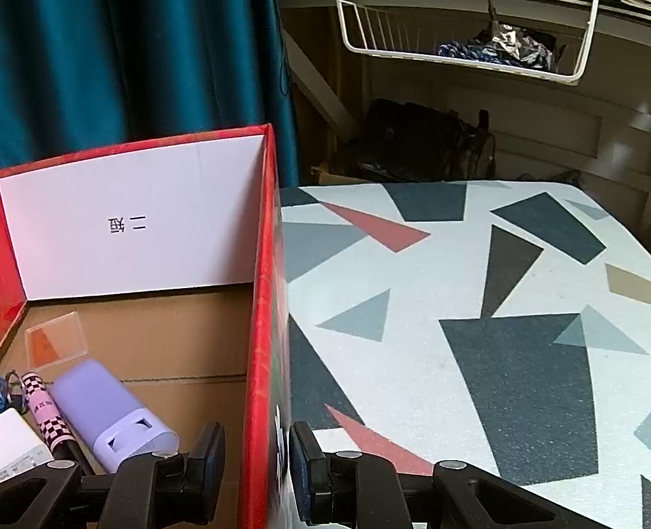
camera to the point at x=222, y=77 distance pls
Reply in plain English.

59.9 centimetres from the camera.

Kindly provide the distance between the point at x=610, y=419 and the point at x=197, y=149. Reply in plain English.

Around 32.2 centimetres.

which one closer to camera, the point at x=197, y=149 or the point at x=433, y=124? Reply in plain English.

The point at x=197, y=149 is the nearer one.

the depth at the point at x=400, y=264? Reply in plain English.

Around 39.9 centimetres.

